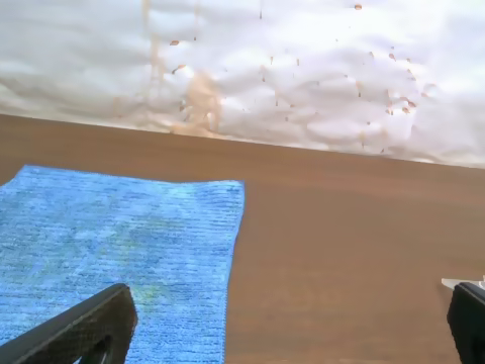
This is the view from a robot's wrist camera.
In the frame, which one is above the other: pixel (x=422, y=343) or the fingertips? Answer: The fingertips.
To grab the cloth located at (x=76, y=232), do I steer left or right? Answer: Left.
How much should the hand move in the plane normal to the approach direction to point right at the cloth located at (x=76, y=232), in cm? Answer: 23.9 cm to the left, 12.8 cm down.
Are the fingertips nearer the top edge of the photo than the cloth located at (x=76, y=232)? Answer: No.
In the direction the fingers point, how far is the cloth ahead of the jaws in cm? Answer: 20.4 cm.
